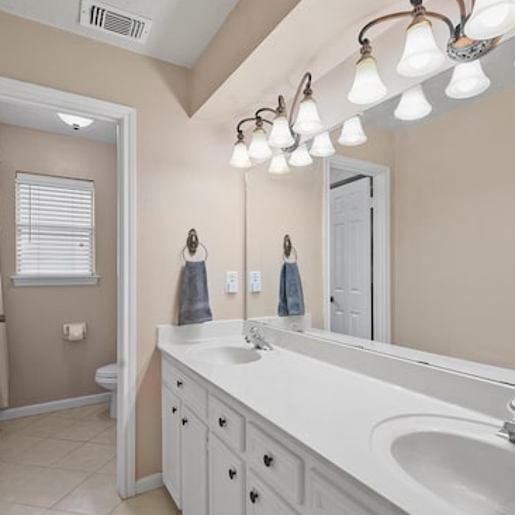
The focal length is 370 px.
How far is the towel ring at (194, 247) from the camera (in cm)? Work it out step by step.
Edges: (194, 228), (194, 262)
True size ≈ 19.8 cm
Size in the image = 262 - 228 = 34 px
Distance from the camera = focal length × true size / size in the image = 370 × 19.8 / 34 = 215.5 cm
